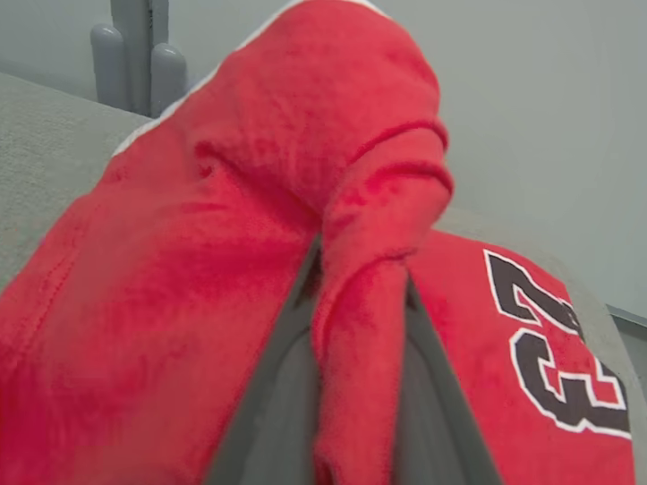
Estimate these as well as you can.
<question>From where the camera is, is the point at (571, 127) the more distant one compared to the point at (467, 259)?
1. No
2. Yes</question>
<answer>2. Yes</answer>
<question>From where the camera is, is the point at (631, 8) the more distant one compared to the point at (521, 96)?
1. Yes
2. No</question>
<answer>2. No</answer>
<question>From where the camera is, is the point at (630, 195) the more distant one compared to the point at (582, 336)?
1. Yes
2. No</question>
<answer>1. Yes</answer>
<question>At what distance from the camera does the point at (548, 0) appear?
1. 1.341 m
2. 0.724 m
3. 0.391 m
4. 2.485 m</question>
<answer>3. 0.391 m</answer>
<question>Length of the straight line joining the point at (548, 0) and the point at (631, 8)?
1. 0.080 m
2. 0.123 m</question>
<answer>1. 0.080 m</answer>
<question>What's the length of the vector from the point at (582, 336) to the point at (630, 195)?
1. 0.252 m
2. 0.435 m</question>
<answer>2. 0.435 m</answer>
